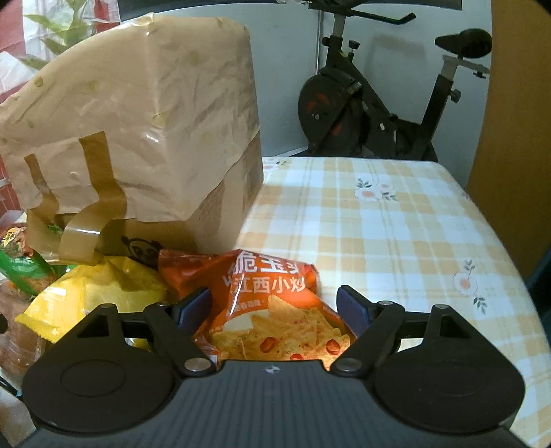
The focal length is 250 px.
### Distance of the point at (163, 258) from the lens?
17.0 centimeters.

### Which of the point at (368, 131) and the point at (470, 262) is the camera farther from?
The point at (368, 131).

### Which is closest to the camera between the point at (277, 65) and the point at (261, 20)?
The point at (261, 20).

